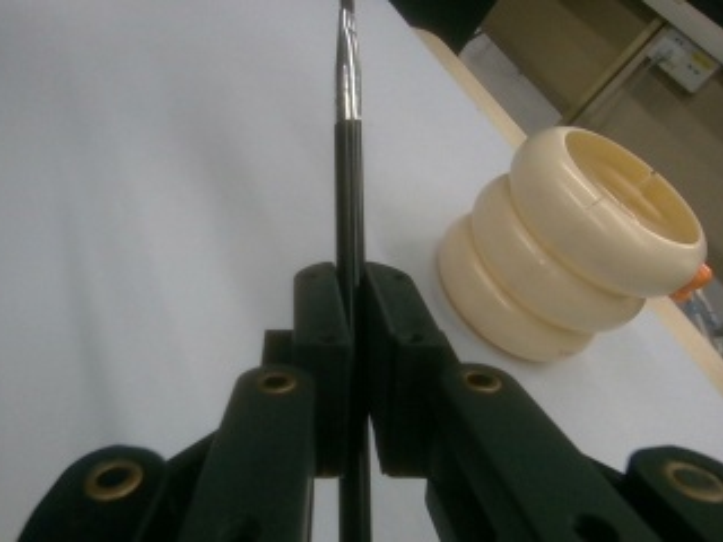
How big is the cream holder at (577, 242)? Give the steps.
Real size ≈ 12.8 cm
Edges: (482, 335), (650, 168)
Apparent size = sqrt((650 - 482)^2 + (335 - 168)^2) = 237 px
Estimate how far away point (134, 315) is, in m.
0.201
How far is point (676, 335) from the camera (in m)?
0.408
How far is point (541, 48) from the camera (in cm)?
131.7
